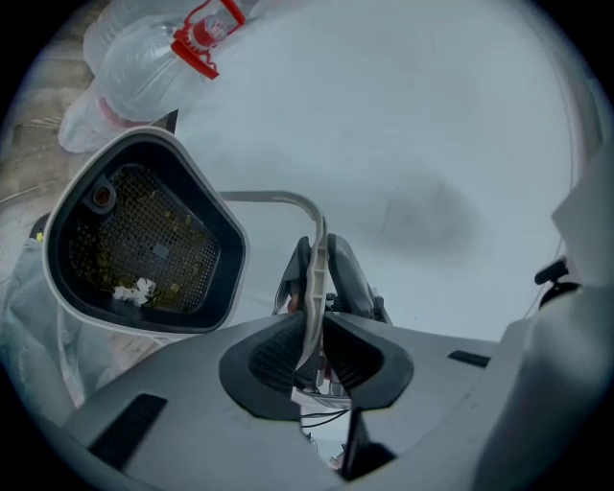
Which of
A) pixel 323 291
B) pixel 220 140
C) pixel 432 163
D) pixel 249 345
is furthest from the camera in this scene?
pixel 220 140

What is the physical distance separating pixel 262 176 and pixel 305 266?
1.155ft

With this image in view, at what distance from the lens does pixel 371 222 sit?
357mm

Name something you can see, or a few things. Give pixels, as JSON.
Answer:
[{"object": "handle", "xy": [279, 199]}, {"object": "container", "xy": [227, 254]}]

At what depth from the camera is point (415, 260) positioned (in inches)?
14.15

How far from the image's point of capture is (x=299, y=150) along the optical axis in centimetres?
33.3

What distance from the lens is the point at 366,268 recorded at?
1.301 feet

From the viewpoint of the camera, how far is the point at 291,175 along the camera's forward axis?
35.9 centimetres

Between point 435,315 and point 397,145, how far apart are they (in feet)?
1.87

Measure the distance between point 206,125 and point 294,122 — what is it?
31.8 cm

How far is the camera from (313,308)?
10.7 centimetres

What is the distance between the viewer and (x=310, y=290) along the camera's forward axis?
111 mm

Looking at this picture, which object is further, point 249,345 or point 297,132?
point 297,132

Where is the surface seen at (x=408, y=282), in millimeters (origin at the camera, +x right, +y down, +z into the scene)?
(302, 114, 383)

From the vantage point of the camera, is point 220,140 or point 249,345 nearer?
point 249,345

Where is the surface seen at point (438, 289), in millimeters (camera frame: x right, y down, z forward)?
(422, 143, 366)

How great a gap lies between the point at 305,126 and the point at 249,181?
216 mm

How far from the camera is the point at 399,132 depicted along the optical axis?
0.27m
